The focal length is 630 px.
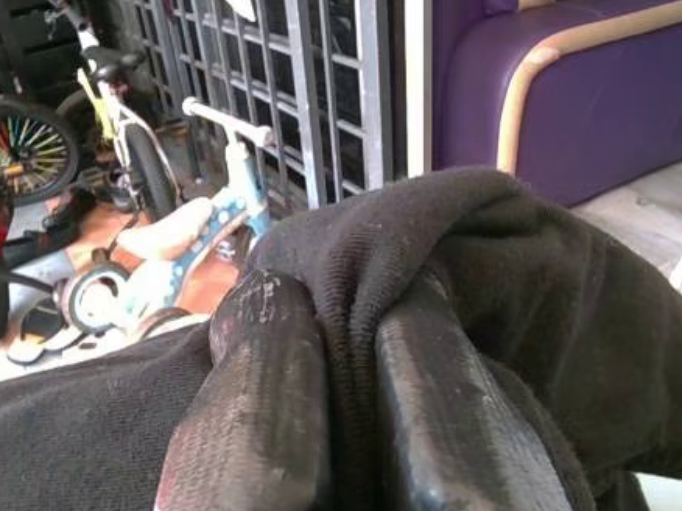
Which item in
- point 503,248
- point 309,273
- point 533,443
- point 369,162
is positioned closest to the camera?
point 533,443

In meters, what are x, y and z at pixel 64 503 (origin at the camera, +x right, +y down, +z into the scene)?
(-0.041, 0.037, 0.091)

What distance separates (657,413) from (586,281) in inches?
1.45

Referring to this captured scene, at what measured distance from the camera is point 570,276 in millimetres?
125

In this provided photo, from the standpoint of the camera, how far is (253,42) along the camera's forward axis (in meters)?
1.412

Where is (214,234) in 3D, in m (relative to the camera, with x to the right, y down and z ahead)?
(-0.278, -0.046, 1.356)

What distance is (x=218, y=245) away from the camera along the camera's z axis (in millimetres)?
1527

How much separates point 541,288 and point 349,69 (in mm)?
1137

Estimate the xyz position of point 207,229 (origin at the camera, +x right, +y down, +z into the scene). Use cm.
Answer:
(-28.9, -5.6, 134.7)

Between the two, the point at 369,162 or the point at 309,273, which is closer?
the point at 309,273

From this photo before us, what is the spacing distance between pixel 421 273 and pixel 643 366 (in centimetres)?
7.7

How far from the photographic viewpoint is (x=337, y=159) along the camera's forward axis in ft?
4.296

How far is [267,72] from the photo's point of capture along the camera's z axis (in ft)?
4.482

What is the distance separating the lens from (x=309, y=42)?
3.947ft

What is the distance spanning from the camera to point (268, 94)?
1.404 meters

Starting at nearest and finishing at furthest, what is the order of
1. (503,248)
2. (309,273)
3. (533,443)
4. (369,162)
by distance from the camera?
(533,443) → (309,273) → (503,248) → (369,162)

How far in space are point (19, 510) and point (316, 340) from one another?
56 millimetres

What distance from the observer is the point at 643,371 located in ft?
0.463

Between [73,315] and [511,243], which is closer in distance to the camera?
[511,243]

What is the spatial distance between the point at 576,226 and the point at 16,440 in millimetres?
113

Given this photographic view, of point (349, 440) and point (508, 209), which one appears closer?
point (349, 440)

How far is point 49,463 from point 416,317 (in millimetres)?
63

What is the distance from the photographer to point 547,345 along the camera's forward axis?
0.401ft
